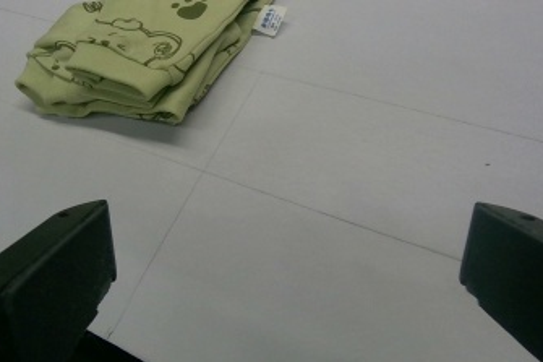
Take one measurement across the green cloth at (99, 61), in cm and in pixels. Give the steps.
True size ≈ 14.3 cm
Endpoints: (28, 61), (229, 61)
Size in the image = 229 − 28 = 201 px
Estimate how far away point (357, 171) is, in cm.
21.3
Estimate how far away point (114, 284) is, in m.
0.194
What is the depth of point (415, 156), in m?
0.214
